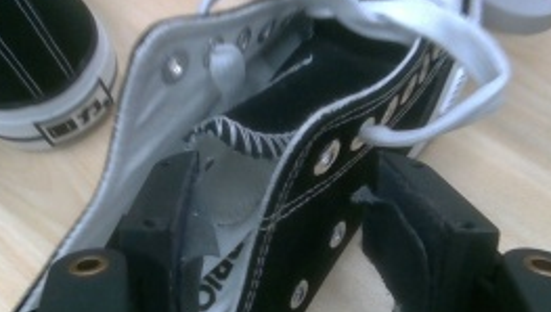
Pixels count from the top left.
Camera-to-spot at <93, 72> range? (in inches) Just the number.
7.4

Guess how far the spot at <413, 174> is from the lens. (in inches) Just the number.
3.6

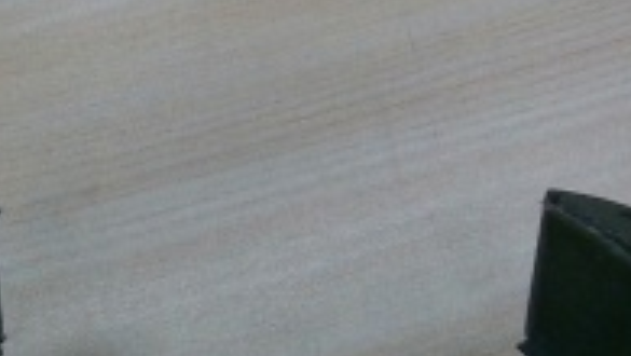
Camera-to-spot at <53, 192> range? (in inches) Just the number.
4.8

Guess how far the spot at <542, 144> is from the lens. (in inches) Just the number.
5.4

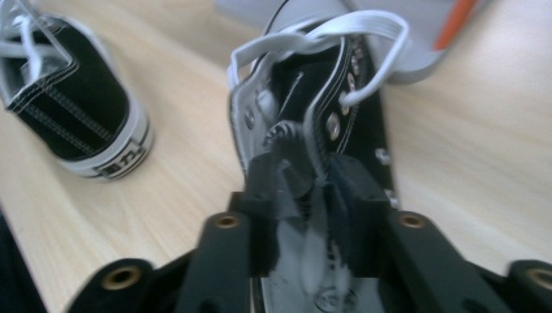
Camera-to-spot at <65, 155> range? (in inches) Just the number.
7.4

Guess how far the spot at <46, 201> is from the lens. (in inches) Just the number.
8.8

